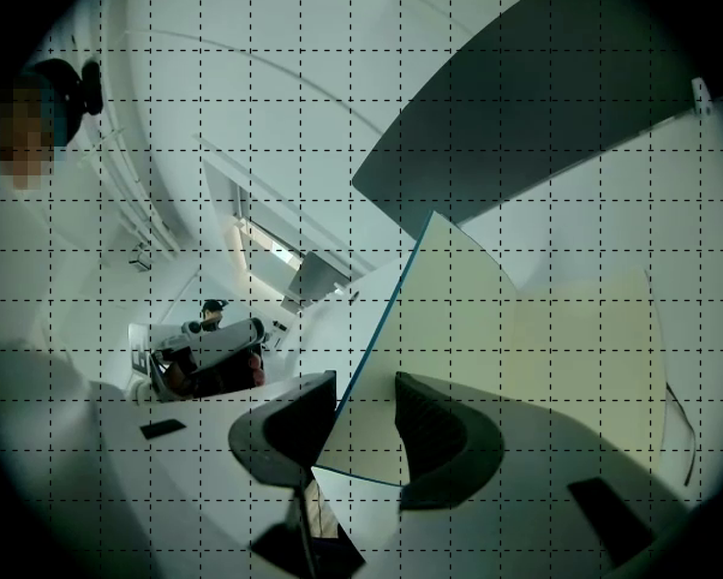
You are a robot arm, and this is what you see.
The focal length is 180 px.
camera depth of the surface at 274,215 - 117 cm
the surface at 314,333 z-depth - 94 cm
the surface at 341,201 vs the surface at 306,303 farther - the surface at 306,303
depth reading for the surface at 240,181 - 68 cm
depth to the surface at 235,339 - 16 cm
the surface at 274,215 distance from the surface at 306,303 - 76 cm
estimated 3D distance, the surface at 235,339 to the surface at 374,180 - 39 cm
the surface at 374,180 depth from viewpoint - 36 cm
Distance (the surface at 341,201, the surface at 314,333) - 67 cm
